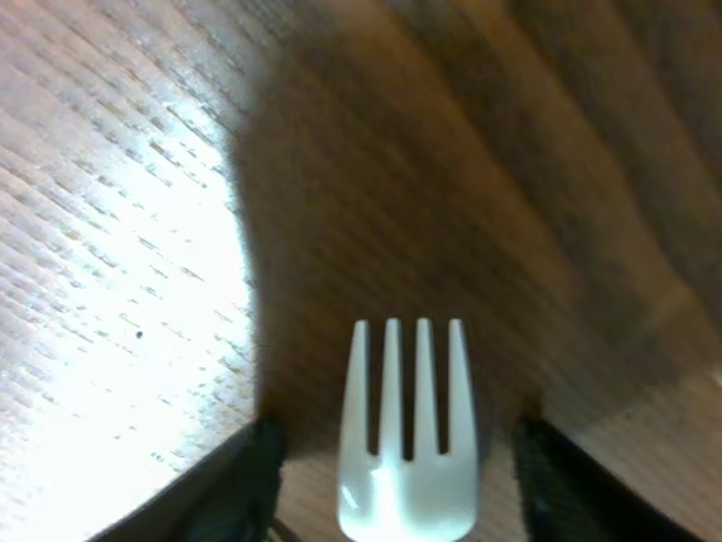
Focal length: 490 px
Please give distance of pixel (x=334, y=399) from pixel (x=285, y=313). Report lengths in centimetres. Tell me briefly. Around 2.1 centimeters, point to point.
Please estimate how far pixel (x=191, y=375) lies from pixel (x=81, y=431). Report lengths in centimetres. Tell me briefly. Estimated: 2.9 centimeters.
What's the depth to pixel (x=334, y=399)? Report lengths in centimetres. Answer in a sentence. It's about 9.1 centimeters away.
